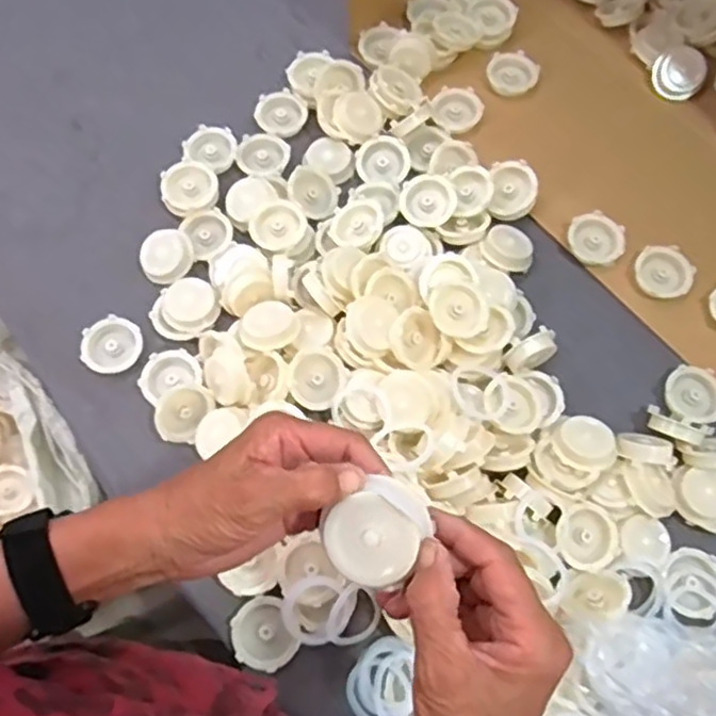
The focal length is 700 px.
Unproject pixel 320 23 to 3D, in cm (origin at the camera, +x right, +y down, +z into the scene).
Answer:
(-4.6, -40.3, 84.3)

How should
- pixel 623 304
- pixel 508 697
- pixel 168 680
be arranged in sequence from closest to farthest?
pixel 508 697, pixel 168 680, pixel 623 304

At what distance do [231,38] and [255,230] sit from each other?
0.919 ft

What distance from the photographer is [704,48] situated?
32.05 inches

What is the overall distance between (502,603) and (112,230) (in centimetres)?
59.4

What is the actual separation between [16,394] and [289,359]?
33.3cm

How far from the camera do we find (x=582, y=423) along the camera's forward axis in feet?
2.116

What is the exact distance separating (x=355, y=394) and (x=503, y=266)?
212 millimetres

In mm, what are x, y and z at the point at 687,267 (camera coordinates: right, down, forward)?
(338, -92, 717)

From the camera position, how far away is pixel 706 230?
773mm

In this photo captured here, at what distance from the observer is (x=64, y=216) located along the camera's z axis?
761 mm

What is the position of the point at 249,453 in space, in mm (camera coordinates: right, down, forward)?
(-57, 50, 366)

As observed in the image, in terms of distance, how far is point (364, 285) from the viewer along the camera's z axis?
672mm

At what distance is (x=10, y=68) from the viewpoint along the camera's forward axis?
801mm

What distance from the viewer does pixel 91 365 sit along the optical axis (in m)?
0.684

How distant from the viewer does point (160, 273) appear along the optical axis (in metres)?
0.713

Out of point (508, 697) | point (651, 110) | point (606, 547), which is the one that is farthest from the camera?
point (651, 110)

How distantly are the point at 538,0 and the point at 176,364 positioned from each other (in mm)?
624

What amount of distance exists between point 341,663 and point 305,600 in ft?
0.205

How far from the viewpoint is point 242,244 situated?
28.87 inches

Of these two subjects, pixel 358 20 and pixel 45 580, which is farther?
pixel 358 20

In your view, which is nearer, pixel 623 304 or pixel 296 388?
pixel 296 388

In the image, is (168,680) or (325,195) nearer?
(168,680)
